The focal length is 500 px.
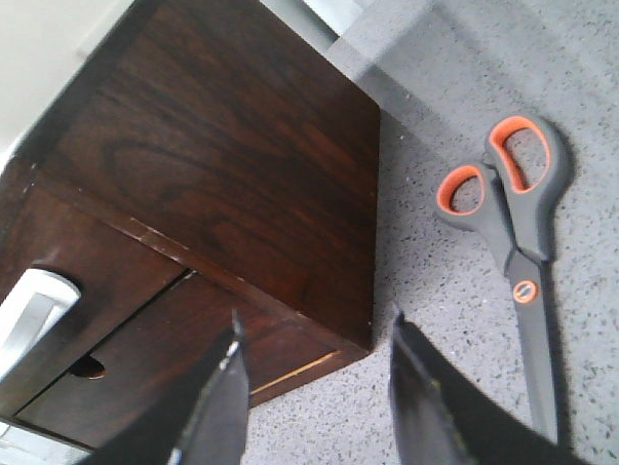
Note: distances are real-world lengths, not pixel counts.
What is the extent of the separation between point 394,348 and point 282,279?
0.614 ft

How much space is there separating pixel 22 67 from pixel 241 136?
0.387 feet

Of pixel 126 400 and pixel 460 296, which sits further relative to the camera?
pixel 126 400

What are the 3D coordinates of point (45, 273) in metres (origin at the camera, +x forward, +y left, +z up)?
(0.244, 0.127, -0.020)

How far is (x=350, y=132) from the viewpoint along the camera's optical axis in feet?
1.35

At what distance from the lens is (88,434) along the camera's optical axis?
16.41 inches

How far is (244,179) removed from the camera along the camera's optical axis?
292 mm

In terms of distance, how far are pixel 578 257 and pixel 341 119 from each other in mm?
225

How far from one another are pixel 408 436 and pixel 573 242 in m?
0.18

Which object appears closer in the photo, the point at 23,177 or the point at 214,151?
the point at 23,177

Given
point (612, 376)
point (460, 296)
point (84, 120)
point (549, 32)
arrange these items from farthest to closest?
1. point (549, 32)
2. point (460, 296)
3. point (84, 120)
4. point (612, 376)

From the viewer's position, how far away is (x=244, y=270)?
26.3 cm

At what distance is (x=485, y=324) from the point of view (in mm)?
251

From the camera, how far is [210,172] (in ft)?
0.90

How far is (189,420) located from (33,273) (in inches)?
8.12

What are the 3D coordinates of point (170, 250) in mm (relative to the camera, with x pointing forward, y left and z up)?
(242, 66, -9)

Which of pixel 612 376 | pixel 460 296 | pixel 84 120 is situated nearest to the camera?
pixel 612 376

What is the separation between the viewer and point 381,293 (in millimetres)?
329

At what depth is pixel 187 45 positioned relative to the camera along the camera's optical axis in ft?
1.01

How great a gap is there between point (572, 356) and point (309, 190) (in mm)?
182

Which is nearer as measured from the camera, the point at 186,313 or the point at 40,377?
the point at 186,313

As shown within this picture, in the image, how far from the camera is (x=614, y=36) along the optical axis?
28.9cm

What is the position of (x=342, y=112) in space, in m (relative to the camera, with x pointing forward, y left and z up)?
(0.414, -0.027, 0.099)
